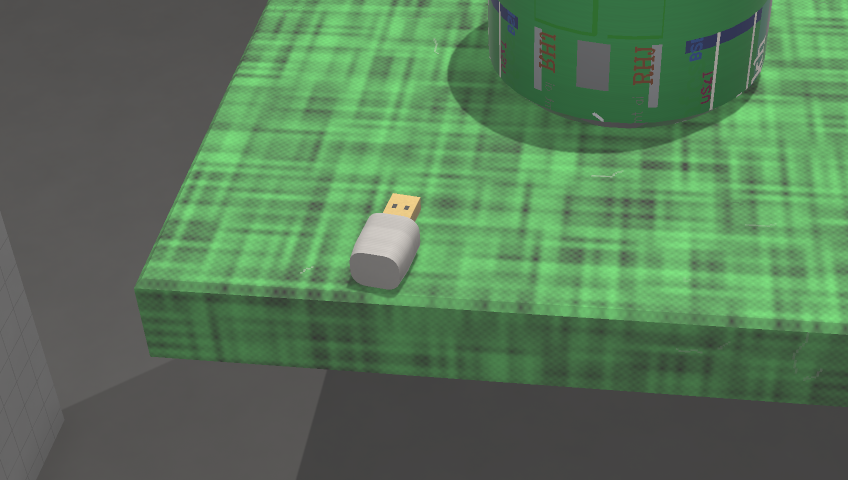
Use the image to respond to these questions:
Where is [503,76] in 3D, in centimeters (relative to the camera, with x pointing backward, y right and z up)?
(-42.7, 2.5, 5.1)

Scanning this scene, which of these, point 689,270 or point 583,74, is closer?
point 689,270

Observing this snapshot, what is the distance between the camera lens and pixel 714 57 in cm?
39.9

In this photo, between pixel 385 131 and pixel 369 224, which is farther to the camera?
pixel 385 131

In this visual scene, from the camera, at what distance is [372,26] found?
470mm

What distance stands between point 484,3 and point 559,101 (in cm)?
8.2

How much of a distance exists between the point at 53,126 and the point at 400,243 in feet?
4.275

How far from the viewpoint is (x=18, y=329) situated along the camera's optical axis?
1.113m

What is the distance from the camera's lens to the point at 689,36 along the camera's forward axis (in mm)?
390

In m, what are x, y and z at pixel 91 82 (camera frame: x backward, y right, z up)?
(-1.655, -0.405, 0.192)

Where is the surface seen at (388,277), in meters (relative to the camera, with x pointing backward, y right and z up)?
(-0.359, -0.009, -0.010)

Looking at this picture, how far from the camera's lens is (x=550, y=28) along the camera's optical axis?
39.7 cm

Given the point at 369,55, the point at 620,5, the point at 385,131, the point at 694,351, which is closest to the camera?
the point at 694,351

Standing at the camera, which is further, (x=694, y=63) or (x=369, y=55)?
(x=369, y=55)

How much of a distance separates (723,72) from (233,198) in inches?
5.90

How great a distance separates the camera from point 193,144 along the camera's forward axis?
5.061 feet

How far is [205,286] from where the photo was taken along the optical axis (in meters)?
0.369

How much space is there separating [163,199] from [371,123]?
3.523 feet

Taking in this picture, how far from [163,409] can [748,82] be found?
35.19 inches

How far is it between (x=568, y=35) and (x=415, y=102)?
0.197 ft

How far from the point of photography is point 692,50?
15.50 inches

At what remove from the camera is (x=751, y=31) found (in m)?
0.405

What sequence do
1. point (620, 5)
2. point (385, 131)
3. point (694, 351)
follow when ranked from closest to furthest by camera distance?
point (694, 351), point (620, 5), point (385, 131)
